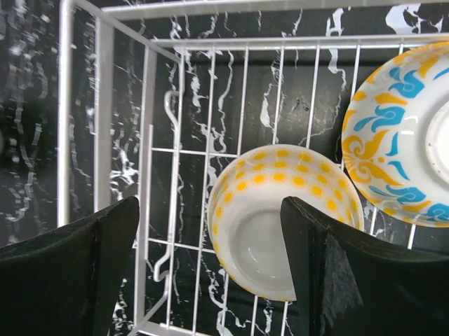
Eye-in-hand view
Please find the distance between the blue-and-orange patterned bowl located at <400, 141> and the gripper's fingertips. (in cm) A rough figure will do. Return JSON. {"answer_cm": 11}
